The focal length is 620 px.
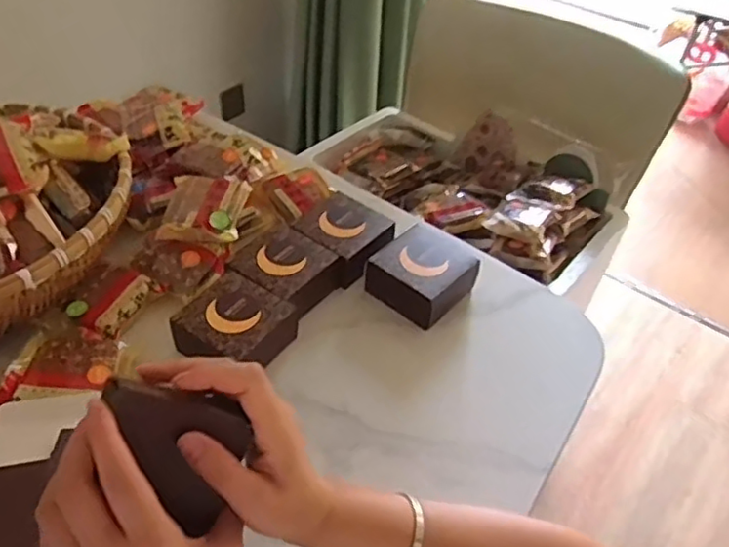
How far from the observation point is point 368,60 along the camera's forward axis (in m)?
1.45

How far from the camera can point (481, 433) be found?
557mm

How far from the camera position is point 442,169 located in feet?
3.46

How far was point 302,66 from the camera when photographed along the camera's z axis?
5.152 feet

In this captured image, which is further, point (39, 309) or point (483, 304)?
point (483, 304)

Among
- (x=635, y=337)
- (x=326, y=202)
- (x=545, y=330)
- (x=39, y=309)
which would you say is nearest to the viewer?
(x=39, y=309)

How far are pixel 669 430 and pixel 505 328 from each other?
971 mm

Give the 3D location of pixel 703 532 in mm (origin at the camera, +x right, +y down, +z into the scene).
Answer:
(664, 511, 1234)

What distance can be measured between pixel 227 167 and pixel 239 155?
0.074 feet

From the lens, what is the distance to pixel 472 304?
66.1cm

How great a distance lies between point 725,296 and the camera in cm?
186.6

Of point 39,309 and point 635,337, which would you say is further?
point 635,337

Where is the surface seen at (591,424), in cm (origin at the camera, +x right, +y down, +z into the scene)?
(51.2, 34.3, 142.2)

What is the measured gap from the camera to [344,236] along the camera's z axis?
0.66 m

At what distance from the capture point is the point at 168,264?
635mm

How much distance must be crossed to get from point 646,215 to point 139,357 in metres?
1.92

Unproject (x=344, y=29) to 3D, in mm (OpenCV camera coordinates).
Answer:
(-47, -542, 1427)

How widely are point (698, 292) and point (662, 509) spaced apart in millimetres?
833

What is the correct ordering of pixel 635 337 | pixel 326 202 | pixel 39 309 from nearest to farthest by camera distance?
1. pixel 39 309
2. pixel 326 202
3. pixel 635 337

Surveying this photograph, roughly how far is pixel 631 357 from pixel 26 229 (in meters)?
1.38

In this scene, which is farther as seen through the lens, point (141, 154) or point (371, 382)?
point (141, 154)

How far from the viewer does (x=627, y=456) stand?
4.399 feet

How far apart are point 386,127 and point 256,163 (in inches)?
15.61
